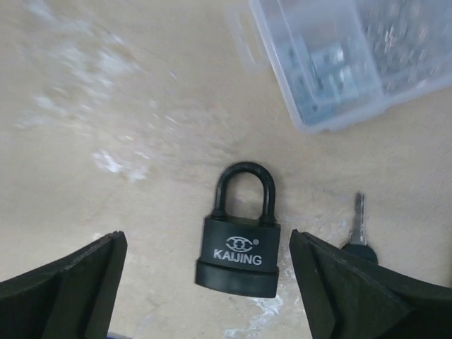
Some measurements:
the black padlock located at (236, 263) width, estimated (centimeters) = 5.1
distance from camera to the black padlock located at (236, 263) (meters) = 0.205
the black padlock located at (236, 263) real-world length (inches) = 3.5
